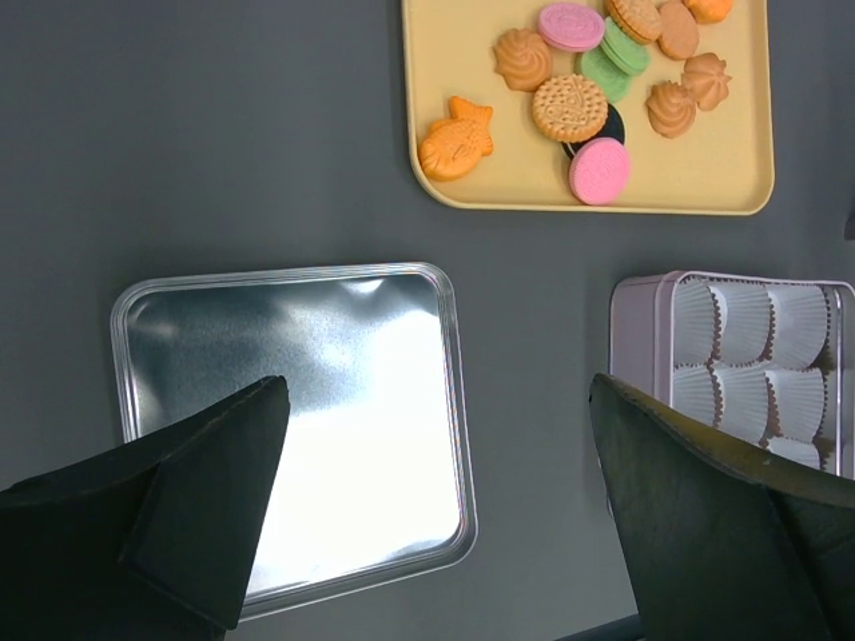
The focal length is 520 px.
<question>If the gripper is at the image centre, which way, right or left, must it move in the image to reach the yellow tray near 716,170?</question>
<answer>right</answer>
<question>Is the left half of the image free of the part of the yellow tray near 716,170?</question>
<answer>yes</answer>
